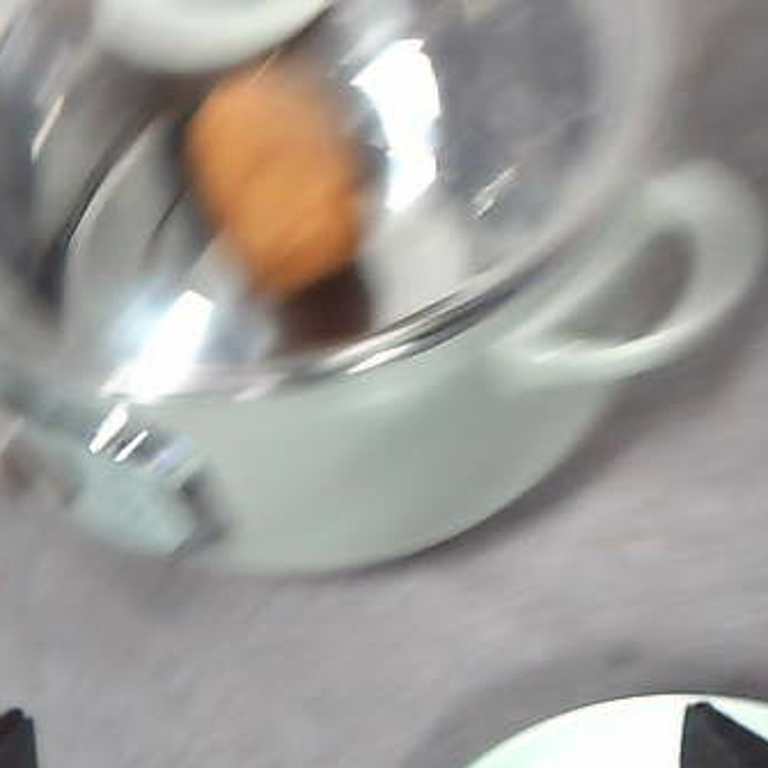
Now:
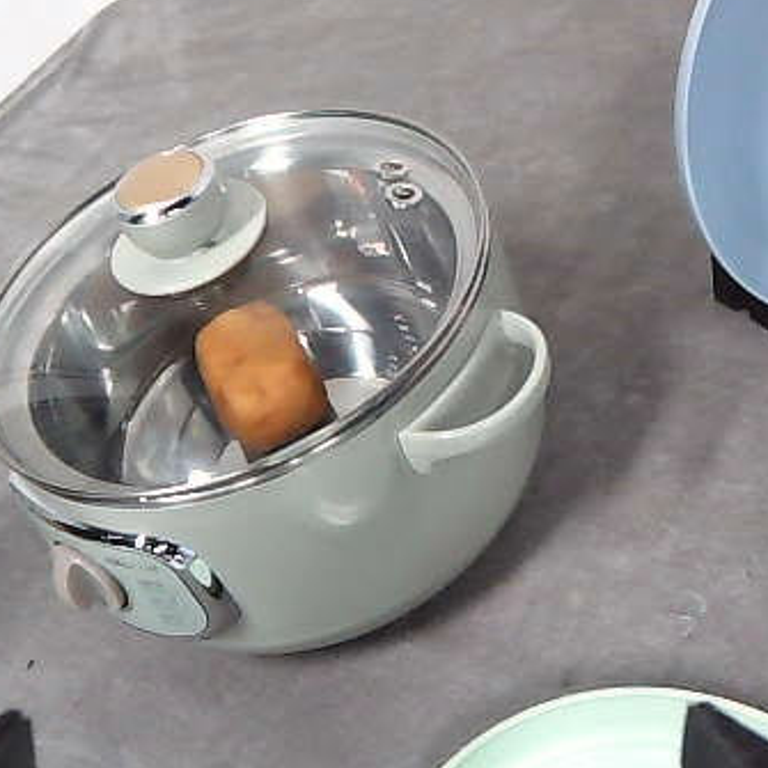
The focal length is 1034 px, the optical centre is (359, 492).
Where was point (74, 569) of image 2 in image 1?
[7, 453]
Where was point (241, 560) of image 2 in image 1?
[247, 476]
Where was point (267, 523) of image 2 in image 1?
[293, 442]
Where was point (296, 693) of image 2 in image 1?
[275, 619]
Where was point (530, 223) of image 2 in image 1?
hidden
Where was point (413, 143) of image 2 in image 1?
out of view
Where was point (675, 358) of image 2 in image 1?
out of view
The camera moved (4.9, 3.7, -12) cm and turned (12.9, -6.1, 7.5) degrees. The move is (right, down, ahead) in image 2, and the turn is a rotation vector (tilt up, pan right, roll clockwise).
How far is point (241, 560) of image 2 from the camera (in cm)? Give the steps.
Match in image 1: (247, 476)
Lens distortion: small
With the camera's turn undone = (247, 476) rotated by (-12.9, 6.1, -7.5) degrees = (371, 719)
Parallax in y = 719 - 560 = 159 px
Pixels from centre = 719 - 492 = 227 px
Depth = (focal length · move down - pixels from centre · move ahead) / parallax = (1034 · 3.7 - 227 · (-12)) / 159 = (3825.8 - (-2724)) / 159 = 6549.8 / 159 = 41.2 cm
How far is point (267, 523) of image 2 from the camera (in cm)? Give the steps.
Match in image 1: (293, 442)
Lens distortion: small
With the camera's turn undone = (293, 442) rotated by (-12.9, 6.1, -7.5) degrees = (413, 678)
Parallax in y = 678 - 523 = 155 px
Pixels from centre = 678 - 492 = 186 px
Depth = (focal length · move down - pixels from centre · move ahead) / parallax = (1034 · 3.7 - 186 · (-12)) / 155 = (3825.8 - (-2232)) / 155 = 6057.8 / 155 = 39.1 cm
